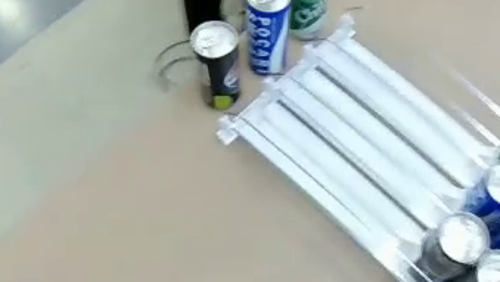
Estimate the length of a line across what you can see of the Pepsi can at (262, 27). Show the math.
Real span ≈ 4.7 cm
Endpoints: (248, 27), (288, 27)
Span in pixels = 288 - 248 = 40 px
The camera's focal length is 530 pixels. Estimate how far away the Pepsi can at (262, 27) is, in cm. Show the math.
Depth = focal length × real span / span in pixels = 530 × 4.7 / 40 = 62.3 cm
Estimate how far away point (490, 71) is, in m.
0.684
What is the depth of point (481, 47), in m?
0.697
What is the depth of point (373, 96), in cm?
66.6
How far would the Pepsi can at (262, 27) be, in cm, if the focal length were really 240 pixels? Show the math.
Depth = focal length × real span / span in pixels = 240 × 4.7 / 40 = 28.2 cm
